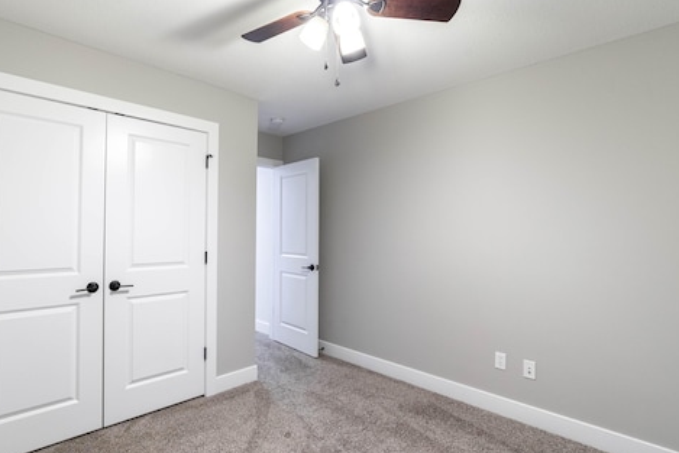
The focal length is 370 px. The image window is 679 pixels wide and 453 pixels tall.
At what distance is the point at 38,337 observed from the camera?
2012mm

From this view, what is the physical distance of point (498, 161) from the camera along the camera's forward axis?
285 centimetres

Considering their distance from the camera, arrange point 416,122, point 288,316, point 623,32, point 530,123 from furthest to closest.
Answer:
point 288,316
point 416,122
point 530,123
point 623,32

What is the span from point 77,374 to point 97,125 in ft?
5.17

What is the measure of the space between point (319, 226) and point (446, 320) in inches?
62.3

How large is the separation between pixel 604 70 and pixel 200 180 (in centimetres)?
277

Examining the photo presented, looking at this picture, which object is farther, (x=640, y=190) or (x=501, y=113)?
(x=501, y=113)

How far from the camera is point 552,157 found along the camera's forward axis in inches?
103

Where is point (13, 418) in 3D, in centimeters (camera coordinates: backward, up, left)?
(-191, -108, 183)

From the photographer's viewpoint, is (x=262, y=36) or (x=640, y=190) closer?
(x=262, y=36)

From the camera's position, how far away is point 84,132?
2190 millimetres

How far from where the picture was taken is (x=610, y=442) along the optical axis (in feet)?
7.73

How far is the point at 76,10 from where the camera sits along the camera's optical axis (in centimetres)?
185

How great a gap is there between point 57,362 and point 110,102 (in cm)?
167

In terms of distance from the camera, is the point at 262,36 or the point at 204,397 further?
the point at 204,397

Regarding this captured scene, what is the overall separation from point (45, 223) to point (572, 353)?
132 inches

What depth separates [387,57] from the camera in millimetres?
2494

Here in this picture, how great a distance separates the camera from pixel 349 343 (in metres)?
3.77

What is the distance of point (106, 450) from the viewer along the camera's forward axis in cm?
204

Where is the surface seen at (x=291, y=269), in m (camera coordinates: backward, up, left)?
(-4.04, -0.48, 0.55)

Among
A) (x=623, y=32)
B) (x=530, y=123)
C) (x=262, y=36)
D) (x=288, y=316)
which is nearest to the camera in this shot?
(x=262, y=36)

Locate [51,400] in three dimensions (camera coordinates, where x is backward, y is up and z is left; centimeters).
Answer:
(-206, -104, 172)

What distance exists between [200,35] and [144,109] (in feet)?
2.30
